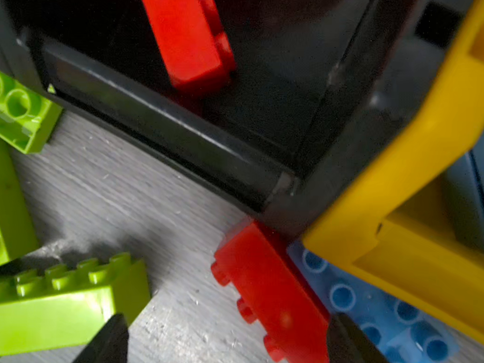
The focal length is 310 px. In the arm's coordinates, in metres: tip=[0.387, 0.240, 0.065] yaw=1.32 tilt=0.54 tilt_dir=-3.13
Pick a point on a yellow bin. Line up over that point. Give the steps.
Yellow bin: pixel (480, 100)
Going straight down, the gripper lands at: (236, 302)
Gap right in the picture ≈ 0.052 m
Gap up in the picture ≈ 0.057 m
Picture right, in the arm's axes = (cos(yaw), sin(yaw)) = (cos(1.32), sin(1.32)) = (0.248, 0.969)
Picture up, in the arm's axes = (-sin(yaw), cos(yaw)) = (-0.969, 0.248)
Move = gap right × picture right + gap up × picture up = 0.052 × (0.248, 0.969) + 0.057 × (-0.969, 0.248) = (-0.042, 0.065) m
Goal = tip + move = (0.387, 0.240) + (-0.042, 0.065) = (0.345, 0.305) m
Length of the move = √((-0.042)² + 0.065²) = 0.077 m
Lined up before the move (within 0.02 m)? 0.077 ≥ 0.02, so no
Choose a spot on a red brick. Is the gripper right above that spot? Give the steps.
Red brick: pixel (277, 313)
Going straight down, the gripper lands at: (236, 302)
Gap right in the picture ≈ 0.014 m
Gap up in the picture ≈ -0.004 m
Picture right, in the arm's axes = (cos(yaw), sin(yaw)) = (cos(1.32), sin(1.32)) = (0.248, 0.969)
Picture up, in the arm's axes = (-sin(yaw), cos(yaw)) = (-0.969, 0.248)
Move = gap right × picture right + gap up × picture up = 0.014 × (0.248, 0.969) + (-0.004) × (-0.969, 0.248) = (0.007, 0.013) m
Goal = tip + move = (0.387, 0.240) + (0.007, 0.013) = (0.394, 0.253) m
Length of the move = √(0.007² + 0.013²) = 0.015 m
Lined up (within 0.02 m)? 0.015 < 0.02, so yes
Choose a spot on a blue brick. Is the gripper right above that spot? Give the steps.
Blue brick: pixel (383, 318)
Going straight down, the gripper lands at: (236, 302)
Gap right in the picture ≈ 0.053 m
Gap up in the picture ≈ -0.007 m
Picture right, in the arm's axes = (cos(yaw), sin(yaw)) = (cos(1.32), sin(1.32)) = (0.248, 0.969)
Picture up, in the arm's axes = (-sin(yaw), cos(yaw)) = (-0.969, 0.248)
Move = gap right × picture right + gap up × picture up = 0.053 × (0.248, 0.969) + (-0.007) × (-0.969, 0.248) = (0.020, 0.050) m
Goal = tip + move = (0.387, 0.240) + (0.020, 0.050) = (0.407, 0.290) m
Length of the move = √(0.020² + 0.050²) = 0.054 m
Lined up (within 0.02 m)? 0.054 ≥ 0.02, so no
